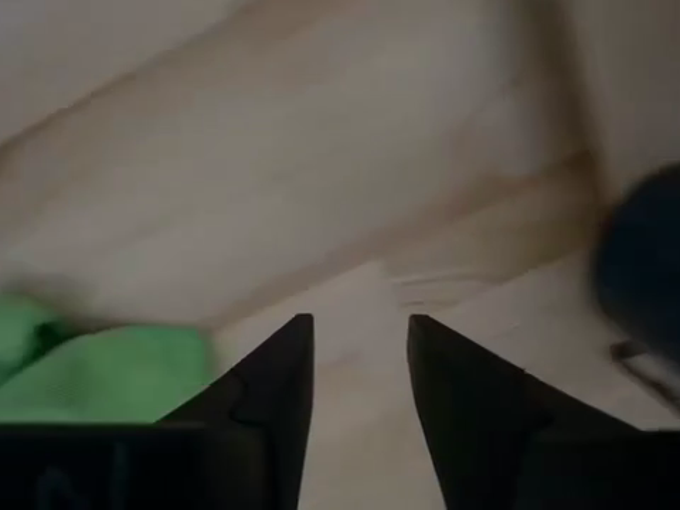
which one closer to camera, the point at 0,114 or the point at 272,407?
point at 272,407
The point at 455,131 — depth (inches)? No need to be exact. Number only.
9
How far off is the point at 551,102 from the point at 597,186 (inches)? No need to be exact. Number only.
2
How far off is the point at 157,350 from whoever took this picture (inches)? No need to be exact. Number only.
10
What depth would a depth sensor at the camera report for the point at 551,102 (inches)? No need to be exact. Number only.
9
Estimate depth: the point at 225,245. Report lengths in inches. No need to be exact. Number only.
10
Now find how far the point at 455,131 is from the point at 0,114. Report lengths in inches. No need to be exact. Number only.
9
